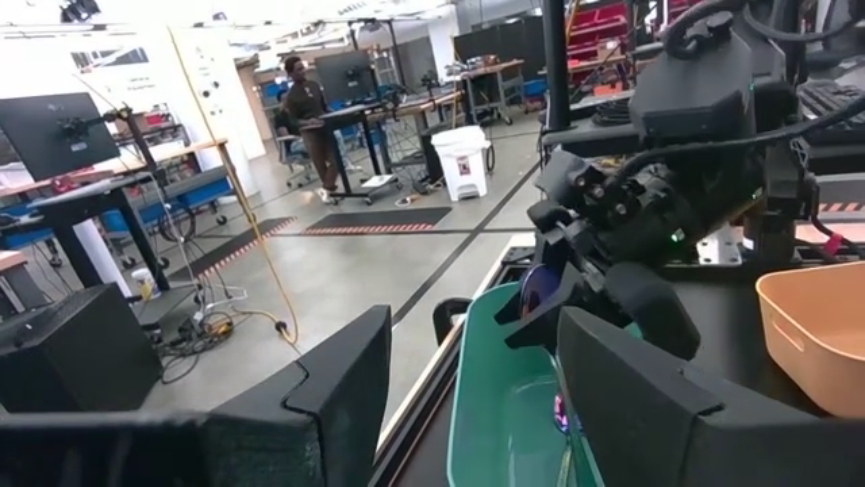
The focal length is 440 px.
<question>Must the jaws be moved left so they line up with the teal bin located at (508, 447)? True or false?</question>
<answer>False.</answer>
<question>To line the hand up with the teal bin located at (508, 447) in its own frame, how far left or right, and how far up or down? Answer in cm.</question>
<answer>Move 5.7 centimetres right and 26.0 centimetres down.</answer>
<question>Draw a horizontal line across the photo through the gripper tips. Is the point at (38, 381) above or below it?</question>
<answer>In the photo, the point at (38, 381) is below the gripper tips.</answer>
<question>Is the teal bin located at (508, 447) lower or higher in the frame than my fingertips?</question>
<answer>In the frame, the teal bin located at (508, 447) appears lower than the fingertips.</answer>
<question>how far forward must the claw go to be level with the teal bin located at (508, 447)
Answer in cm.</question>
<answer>22.4 centimetres more.</answer>
